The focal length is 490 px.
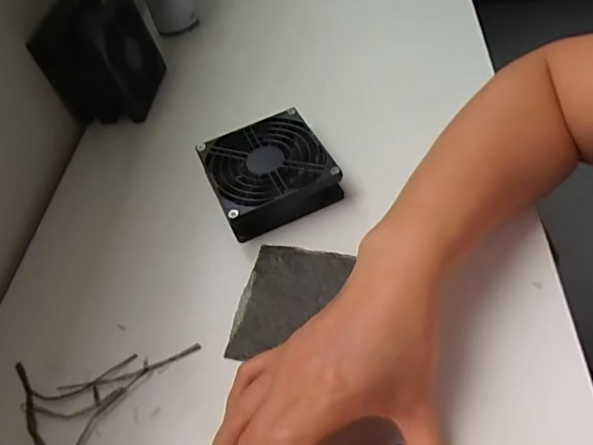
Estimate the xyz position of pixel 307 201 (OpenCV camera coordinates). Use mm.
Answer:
(8, -16, 376)

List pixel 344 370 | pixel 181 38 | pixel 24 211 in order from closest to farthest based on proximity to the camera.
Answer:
pixel 344 370, pixel 24 211, pixel 181 38

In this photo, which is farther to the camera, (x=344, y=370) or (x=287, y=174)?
(x=287, y=174)

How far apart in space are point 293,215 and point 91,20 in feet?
0.791

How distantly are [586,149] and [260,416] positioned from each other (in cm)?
26.9

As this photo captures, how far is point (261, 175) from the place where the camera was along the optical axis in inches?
15.01

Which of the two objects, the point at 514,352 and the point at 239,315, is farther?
the point at 239,315

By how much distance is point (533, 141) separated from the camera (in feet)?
1.032

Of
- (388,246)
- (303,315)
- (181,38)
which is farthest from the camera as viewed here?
(181,38)

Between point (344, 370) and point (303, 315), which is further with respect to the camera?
point (303, 315)

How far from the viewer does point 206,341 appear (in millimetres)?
331

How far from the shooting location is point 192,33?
0.579 metres

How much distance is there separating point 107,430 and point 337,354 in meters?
0.158

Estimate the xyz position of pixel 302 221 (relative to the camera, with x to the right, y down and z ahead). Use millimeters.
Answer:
(5, -1, 383)

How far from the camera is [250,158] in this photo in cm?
39.4

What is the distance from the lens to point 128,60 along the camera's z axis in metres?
0.459

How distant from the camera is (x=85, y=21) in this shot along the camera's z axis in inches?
16.23

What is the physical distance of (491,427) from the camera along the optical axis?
279 millimetres

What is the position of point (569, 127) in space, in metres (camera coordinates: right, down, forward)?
(0.179, -0.062, 0.324)

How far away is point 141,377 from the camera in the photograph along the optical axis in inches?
12.51

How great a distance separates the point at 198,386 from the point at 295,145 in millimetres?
193

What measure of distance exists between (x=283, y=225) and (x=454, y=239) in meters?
0.142
